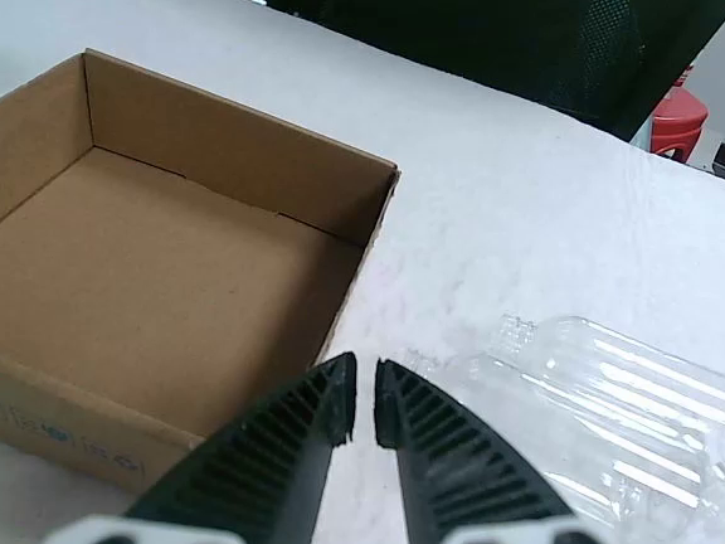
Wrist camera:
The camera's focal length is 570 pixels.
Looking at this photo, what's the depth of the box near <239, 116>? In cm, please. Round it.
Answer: 28 cm or so.
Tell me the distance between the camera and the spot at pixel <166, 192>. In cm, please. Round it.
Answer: Around 31 cm.
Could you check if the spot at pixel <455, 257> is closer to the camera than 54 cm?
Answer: Yes
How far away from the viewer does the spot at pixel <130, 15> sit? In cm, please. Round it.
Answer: Looks like 43 cm.
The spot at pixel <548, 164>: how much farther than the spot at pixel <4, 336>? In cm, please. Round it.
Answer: Around 17 cm deeper.
